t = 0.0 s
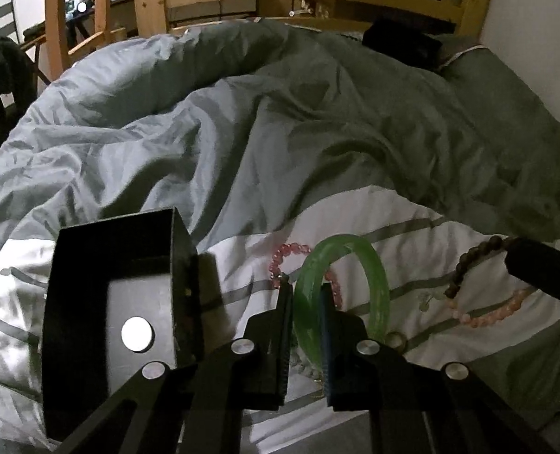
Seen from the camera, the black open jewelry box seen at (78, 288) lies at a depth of 7.8 in.
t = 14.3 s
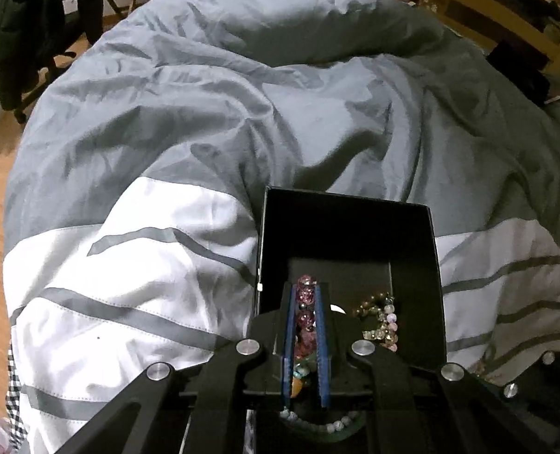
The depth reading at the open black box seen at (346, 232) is 8.4 in.
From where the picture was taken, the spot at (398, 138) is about 10.2 in away.
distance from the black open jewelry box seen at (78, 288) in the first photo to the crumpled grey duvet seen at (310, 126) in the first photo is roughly 11.3 in
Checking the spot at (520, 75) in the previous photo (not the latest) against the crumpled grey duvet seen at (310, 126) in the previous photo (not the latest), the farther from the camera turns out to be the spot at (520, 75) in the previous photo (not the latest).
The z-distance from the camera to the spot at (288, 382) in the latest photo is 2.8 in.
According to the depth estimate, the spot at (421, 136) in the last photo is 10.5 in from the camera.
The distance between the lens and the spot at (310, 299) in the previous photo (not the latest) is 4.4 in.
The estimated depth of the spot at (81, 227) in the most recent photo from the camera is 6.0 in.
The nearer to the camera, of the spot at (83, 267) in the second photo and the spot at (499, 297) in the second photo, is the spot at (83, 267) in the second photo.
